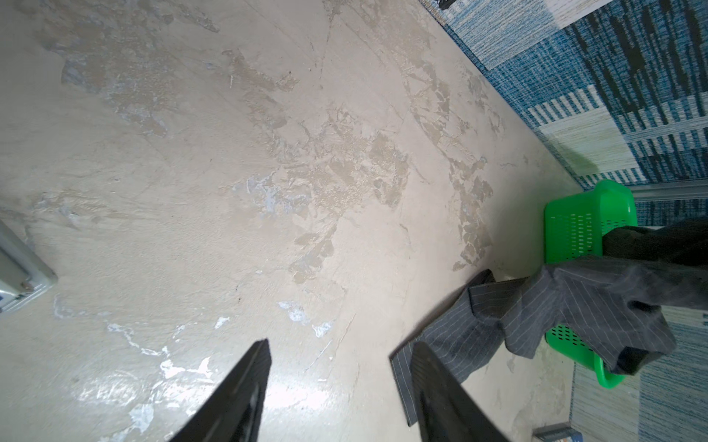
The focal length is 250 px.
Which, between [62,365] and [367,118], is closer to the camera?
[62,365]

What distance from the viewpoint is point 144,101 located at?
206mm

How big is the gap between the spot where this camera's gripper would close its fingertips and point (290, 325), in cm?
18.4

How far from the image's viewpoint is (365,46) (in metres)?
0.322

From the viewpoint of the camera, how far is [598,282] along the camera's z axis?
306 mm

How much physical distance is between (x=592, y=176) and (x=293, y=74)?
0.850 m

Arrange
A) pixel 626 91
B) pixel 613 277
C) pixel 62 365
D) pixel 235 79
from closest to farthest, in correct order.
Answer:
pixel 62 365 → pixel 235 79 → pixel 613 277 → pixel 626 91

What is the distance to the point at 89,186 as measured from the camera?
187mm

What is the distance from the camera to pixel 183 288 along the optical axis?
21.5 cm

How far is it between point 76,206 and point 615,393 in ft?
3.353

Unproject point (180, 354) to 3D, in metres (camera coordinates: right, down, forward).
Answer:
(-0.136, 0.113, 0.212)

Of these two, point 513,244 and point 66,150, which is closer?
point 66,150

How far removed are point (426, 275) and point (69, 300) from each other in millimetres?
374

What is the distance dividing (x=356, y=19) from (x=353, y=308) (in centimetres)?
34.0

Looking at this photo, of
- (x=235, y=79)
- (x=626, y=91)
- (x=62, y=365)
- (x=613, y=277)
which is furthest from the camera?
(x=626, y=91)

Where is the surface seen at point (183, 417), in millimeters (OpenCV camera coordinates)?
(-134, 164, 212)

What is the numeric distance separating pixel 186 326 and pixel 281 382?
10.8 cm

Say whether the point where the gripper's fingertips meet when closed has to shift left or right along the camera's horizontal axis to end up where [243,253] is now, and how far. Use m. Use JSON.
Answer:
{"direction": "left", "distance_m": 0.092}

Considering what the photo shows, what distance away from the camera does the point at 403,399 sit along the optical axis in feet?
1.083

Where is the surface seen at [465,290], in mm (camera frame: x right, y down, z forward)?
(205, 116, 401)

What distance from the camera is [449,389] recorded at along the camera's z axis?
2.83 inches

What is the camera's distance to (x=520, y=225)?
50.8 cm

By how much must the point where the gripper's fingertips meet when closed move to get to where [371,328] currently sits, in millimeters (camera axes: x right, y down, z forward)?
(41, 85, 219)

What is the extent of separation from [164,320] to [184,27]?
9.52 inches

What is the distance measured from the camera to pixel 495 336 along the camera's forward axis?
406 mm

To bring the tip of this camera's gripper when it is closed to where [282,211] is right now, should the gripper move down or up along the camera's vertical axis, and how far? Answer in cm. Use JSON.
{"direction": "up", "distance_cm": 5.3}

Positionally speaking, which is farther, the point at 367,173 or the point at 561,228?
the point at 561,228
